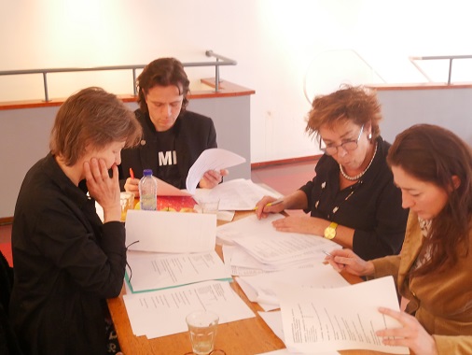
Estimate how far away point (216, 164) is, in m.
2.62
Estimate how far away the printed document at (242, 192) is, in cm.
268.5
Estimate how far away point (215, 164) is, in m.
2.62
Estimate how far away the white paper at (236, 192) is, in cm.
268.5
